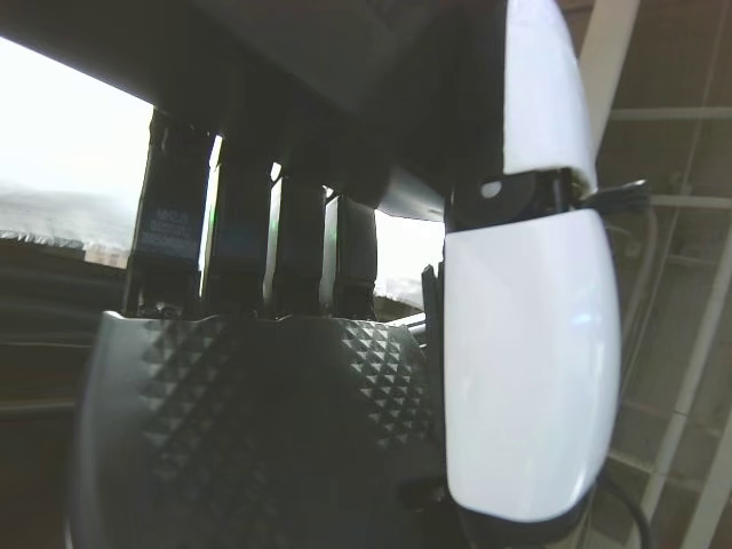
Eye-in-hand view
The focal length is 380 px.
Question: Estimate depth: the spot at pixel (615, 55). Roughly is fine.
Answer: Roughly 1.8 m from the viewpoint.

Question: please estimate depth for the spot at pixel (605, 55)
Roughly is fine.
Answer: 1.9 m, roughly.

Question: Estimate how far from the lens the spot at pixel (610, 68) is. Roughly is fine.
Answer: Its depth is about 1.8 m.

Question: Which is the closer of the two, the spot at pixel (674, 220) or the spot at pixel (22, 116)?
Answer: The spot at pixel (22, 116) is nearer the lens.

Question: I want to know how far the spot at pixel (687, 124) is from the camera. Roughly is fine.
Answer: The spot at pixel (687, 124) sits about 2.0 m away.

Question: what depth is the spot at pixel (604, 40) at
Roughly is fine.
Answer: I'd say 1.9 m.

